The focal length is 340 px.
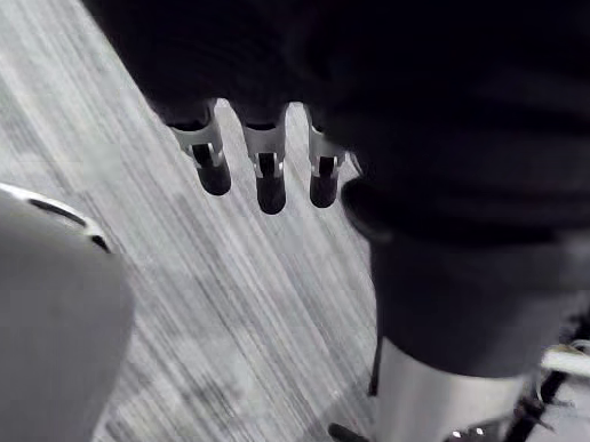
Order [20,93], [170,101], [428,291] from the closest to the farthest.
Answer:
[428,291]
[170,101]
[20,93]

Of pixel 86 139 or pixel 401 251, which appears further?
pixel 86 139

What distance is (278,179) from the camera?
0.19 metres

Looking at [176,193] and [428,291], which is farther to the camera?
[176,193]

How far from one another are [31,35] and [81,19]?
0.08 meters

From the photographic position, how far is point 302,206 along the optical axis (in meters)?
0.71

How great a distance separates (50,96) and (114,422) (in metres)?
0.50

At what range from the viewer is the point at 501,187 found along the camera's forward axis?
56mm

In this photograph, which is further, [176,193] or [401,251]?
[176,193]

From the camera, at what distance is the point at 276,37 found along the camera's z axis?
0.248 feet

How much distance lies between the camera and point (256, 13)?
7.4 cm

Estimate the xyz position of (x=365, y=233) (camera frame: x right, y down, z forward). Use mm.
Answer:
(17, 3, 85)

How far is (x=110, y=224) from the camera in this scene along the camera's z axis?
1.845 feet

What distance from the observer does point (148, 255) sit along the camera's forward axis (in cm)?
57.5

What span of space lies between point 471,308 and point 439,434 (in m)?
0.06

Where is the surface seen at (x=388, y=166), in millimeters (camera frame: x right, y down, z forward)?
(18, -11, 68)

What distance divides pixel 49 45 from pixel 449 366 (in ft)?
2.29

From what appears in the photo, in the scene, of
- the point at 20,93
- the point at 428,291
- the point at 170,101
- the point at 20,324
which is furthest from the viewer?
the point at 20,93

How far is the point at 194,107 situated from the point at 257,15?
0.193 ft

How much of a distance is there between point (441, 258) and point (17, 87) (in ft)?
2.20

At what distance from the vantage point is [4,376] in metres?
0.17

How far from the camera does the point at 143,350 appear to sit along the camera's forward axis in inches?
21.73

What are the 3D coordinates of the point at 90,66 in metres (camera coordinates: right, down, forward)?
(-0.320, -0.241, 0.582)
